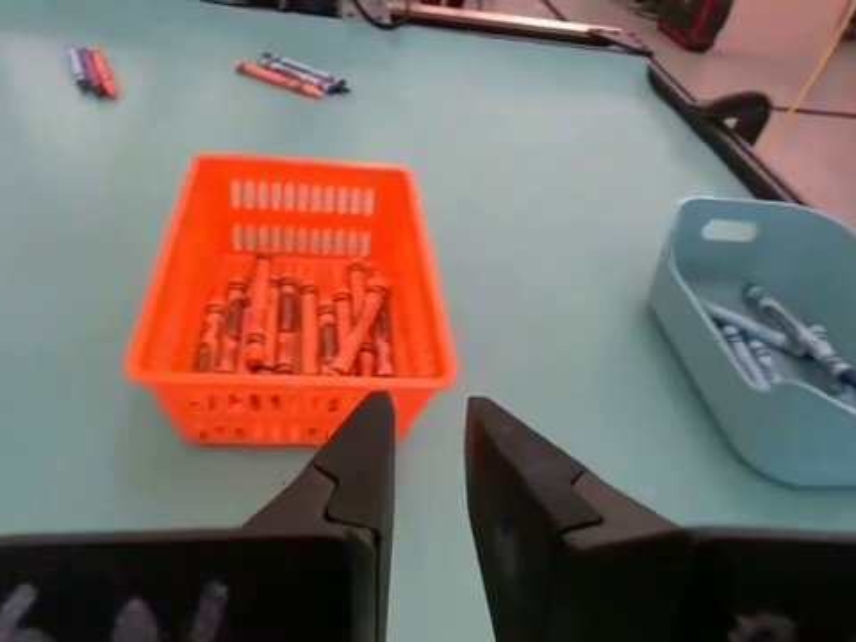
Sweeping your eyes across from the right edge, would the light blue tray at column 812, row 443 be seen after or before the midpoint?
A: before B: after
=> A: before
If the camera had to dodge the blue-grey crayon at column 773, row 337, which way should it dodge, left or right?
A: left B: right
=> A: left
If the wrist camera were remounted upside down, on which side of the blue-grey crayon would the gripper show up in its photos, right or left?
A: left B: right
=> B: right
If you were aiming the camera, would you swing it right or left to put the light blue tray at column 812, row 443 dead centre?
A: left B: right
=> B: right
